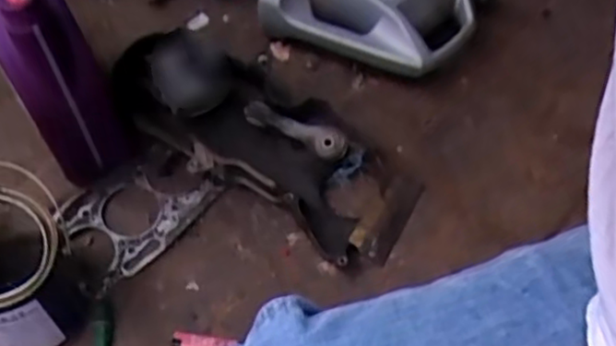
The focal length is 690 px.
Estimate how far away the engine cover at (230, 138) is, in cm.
86.9
